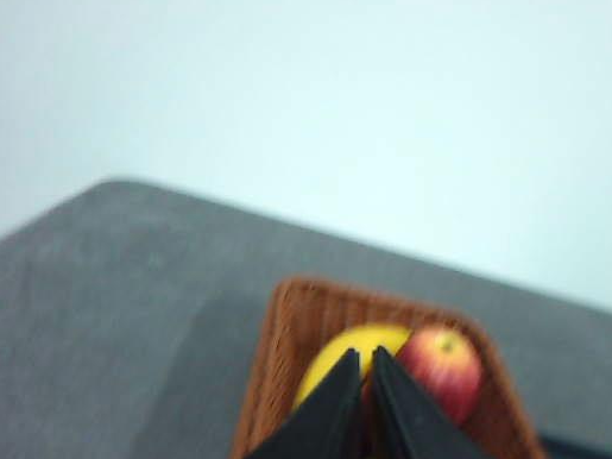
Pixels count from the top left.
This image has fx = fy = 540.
finger-to-banana near (366, 337) gap (millimetres):
307
L/R offset from the fingertips to the basket near (308, 309) (millimetres):
50 to the left
range to the basket near (308, 309) (millimetres):
457
